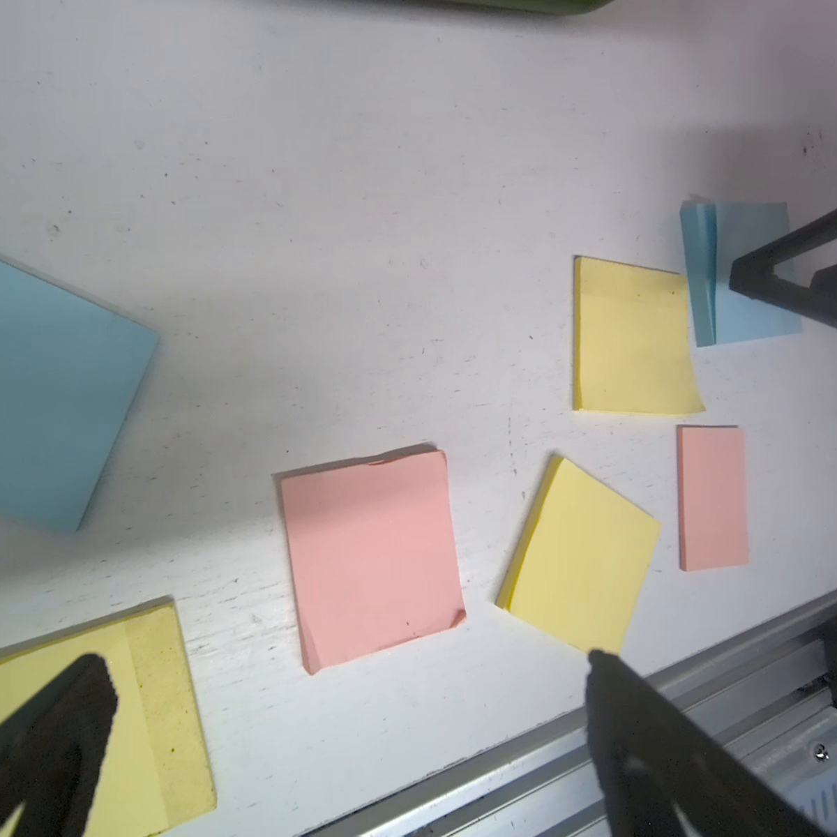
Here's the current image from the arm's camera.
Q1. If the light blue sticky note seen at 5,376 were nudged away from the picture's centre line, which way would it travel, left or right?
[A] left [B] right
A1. A

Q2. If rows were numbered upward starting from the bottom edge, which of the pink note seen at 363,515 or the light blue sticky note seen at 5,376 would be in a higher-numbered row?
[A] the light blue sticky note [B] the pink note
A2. A

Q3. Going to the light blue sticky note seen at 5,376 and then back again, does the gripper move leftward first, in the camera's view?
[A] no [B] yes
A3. B

